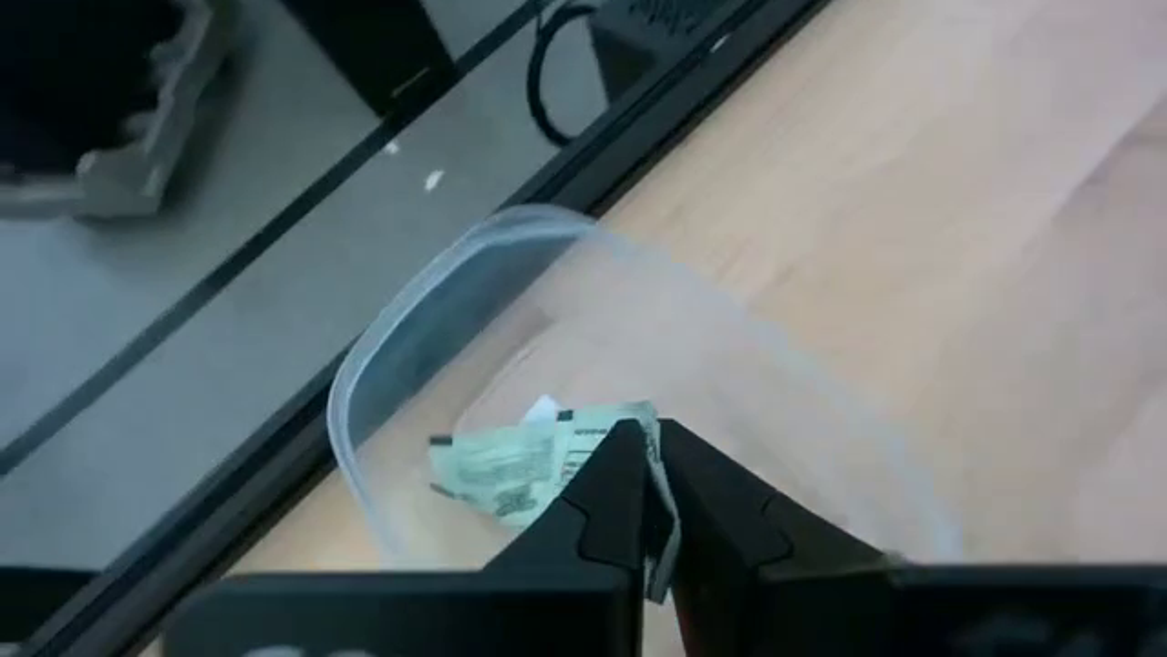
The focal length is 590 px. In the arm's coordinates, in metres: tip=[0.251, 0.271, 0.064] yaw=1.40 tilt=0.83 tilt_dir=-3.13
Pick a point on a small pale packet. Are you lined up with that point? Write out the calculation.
Small pale packet: pixel (666, 541)
Spot straight below the gripper: (670, 506)
Gap right in the image ≈ 0.004 m
Gap up in the image ≈ -0.020 m
Image right, in the arm's axes = (cos(yaw), sin(yaw)) = (cos(1.40), sin(1.40)) = (0.170, 0.985)
Image up, in the arm's axes = (-sin(yaw), cos(yaw)) = (-0.985, 0.170)
Move = gap right × image right + gap up × image up = 0.004 × (0.170, 0.985) + (-0.020) × (-0.985, 0.170) = (0.020, 0.001) m
New position = tip + move = (0.251, 0.271) + (0.020, 0.001) = (0.271, 0.272) m
Distance to move = √(0.020² + 0.001²) = 0.02002 m
Lined up (within 0.02 m)? 0.02002 ≥ 0.02, so no
